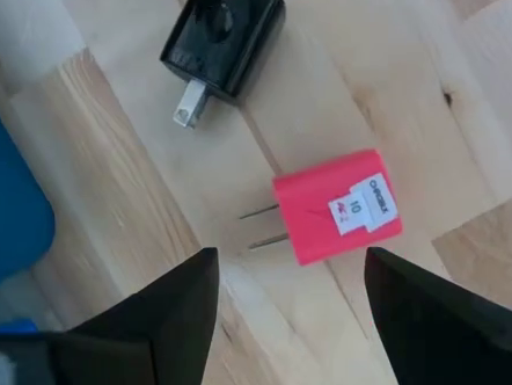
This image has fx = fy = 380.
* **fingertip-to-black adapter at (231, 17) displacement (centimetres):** left 2.0, up 7.0 and forward 4.3
